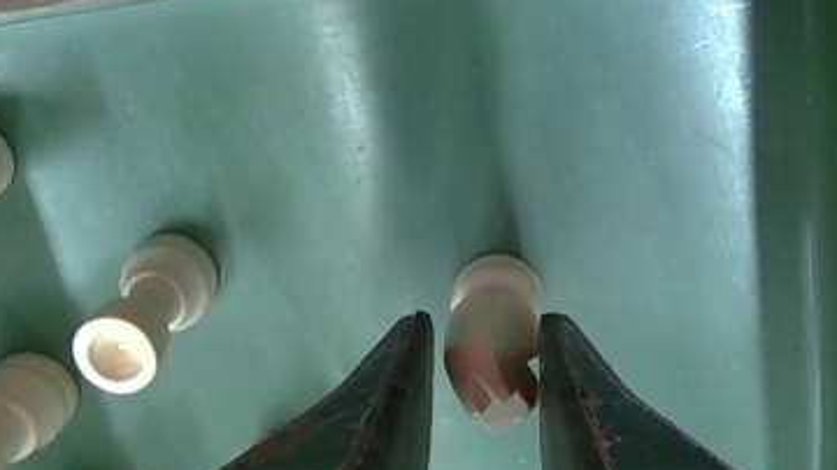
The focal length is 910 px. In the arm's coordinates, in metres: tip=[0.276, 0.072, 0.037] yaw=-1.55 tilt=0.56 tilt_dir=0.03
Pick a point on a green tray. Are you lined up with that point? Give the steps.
Green tray: pixel (719, 108)
Going straight down, the gripper lands at: (486, 333)
Gap right in the picture ≈ 0.041 m
Gap up in the picture ≈ 0.033 m
Picture right, in the arm's axes = (cos(yaw), sin(yaw)) = (cos(-1.55), sin(-1.55)) = (0.021, -1.000)
Picture up, in the arm's axes = (-sin(yaw), cos(yaw)) = (1.000, 0.021)
Move = gap right × picture right + gap up × picture up = 0.041 × (0.021, -1.000) + 0.033 × (1.000, 0.021) = (0.034, -0.040) m
New position = tip + move = (0.276, 0.072) + (0.034, -0.040) = (0.310, 0.032) m
Length of the move = √(0.034² + (-0.040)²) = 0.052 m
Lined up (within 0.02 m)? 0.052 ≥ 0.02, so no
